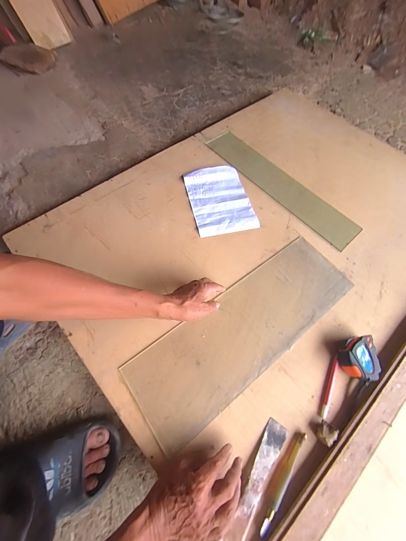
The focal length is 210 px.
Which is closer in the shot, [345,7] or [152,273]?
[152,273]

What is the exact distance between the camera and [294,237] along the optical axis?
23.51 inches

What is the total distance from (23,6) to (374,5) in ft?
5.78

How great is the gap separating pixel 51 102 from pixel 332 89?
4.252ft

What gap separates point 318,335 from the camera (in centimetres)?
48.1

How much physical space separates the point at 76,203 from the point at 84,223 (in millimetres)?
71

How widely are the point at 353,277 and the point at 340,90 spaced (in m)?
1.07

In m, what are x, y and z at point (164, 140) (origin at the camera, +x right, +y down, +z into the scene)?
(-0.149, -0.501, 0.816)

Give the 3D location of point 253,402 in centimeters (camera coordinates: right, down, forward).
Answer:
(10.1, 26.1, 41.9)

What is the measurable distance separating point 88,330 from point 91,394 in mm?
134

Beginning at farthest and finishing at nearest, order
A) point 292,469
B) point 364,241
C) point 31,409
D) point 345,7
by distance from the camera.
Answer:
point 345,7, point 364,241, point 31,409, point 292,469

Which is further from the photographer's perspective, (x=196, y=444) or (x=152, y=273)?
(x=152, y=273)

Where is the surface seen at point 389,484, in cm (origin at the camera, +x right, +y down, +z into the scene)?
(32.9, 37.8, 37.2)

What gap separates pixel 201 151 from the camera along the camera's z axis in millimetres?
721

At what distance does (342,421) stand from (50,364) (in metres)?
0.61

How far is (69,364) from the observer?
1.522 feet

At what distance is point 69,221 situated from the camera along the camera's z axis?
0.57 meters

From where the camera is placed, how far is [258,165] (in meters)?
0.69

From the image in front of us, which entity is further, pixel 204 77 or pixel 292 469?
pixel 204 77

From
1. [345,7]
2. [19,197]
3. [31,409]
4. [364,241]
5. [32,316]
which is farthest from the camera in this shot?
[345,7]

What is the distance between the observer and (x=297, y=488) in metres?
0.36

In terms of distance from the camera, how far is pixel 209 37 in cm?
118.8

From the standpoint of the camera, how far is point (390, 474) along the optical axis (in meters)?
0.38
